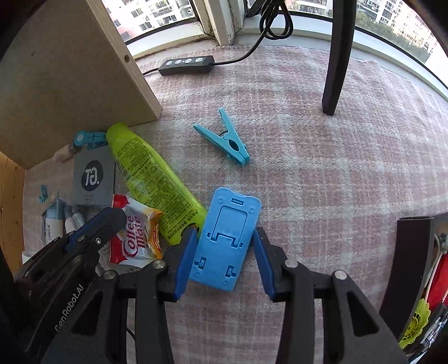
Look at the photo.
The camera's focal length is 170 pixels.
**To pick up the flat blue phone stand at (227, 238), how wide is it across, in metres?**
roughly 0.036 m

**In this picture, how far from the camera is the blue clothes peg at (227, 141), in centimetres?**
roughly 12.9 cm

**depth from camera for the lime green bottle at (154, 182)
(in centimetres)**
roughly 13.7 cm

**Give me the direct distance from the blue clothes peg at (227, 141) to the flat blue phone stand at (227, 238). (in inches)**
roughly 2.8 in

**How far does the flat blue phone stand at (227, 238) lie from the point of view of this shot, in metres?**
roughly 0.119 m

